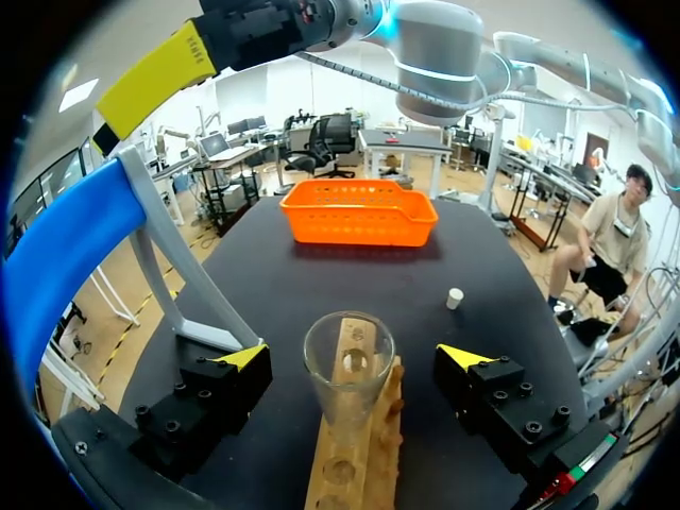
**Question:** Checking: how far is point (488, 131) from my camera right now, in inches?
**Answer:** about 139.8 inches

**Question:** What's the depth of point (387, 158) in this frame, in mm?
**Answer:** about 3460 millimetres

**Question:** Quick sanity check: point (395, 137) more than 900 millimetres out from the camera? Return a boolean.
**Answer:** true

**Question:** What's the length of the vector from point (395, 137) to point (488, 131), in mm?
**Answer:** about 3541 millimetres

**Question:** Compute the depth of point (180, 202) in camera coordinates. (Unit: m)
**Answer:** about 2.984 metres

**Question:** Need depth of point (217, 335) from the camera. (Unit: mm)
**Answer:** about 262 millimetres

